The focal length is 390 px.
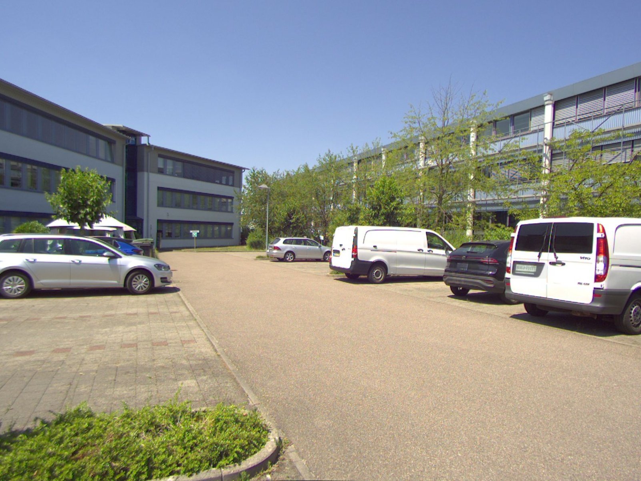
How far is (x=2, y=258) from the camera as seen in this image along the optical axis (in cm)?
877

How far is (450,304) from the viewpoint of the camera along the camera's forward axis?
890 cm

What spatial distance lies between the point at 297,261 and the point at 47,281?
13.7m

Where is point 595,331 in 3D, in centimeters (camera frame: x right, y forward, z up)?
(442, 646, -141)

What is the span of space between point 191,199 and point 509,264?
139 ft

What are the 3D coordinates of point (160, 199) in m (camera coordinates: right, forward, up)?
(-16.60, 40.60, 4.08)

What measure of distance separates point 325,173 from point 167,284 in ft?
94.4

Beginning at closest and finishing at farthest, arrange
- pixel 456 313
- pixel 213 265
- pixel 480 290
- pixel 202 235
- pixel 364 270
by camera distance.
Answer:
1. pixel 456 313
2. pixel 480 290
3. pixel 364 270
4. pixel 213 265
5. pixel 202 235

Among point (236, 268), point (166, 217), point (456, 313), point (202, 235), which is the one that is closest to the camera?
point (456, 313)

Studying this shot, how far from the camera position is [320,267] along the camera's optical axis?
18.2 metres

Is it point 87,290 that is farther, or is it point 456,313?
point 87,290

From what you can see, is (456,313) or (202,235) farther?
(202,235)

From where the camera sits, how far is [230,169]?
50.4 m

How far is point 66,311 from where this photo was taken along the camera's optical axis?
23.7ft

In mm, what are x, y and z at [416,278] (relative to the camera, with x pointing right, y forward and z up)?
(3364, 13909, -1290)

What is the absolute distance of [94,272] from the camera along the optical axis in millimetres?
9557

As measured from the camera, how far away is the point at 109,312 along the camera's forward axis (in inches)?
290

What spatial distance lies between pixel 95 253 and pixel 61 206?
117 inches

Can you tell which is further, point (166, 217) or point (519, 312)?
point (166, 217)

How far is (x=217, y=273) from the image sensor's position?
14.7 metres

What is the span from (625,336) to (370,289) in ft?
19.2

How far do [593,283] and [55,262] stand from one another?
36.1 feet

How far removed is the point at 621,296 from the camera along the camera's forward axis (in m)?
6.56
